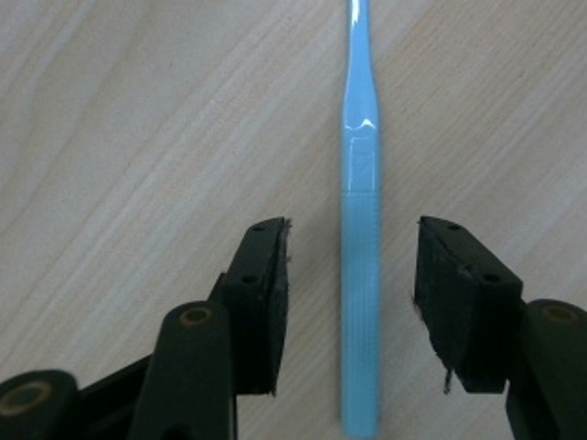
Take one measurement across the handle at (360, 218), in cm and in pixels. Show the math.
True size ≈ 1.2 cm
Edge pixels: (341, 218), (378, 219)
Apparent size = √((378 - 341)² + (219 - 218)²) = 37 px
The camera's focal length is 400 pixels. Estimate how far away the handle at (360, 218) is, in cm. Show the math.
Depth = focal length · true size / apparent size = 400 · 1.2 / 37 = 13.0 cm
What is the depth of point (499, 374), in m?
0.074
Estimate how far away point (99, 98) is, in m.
0.130
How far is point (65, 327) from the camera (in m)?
0.138
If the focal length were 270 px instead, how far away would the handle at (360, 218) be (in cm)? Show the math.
Depth = focal length · true size / apparent size = 270 · 1.2 / 37 = 8.8 cm
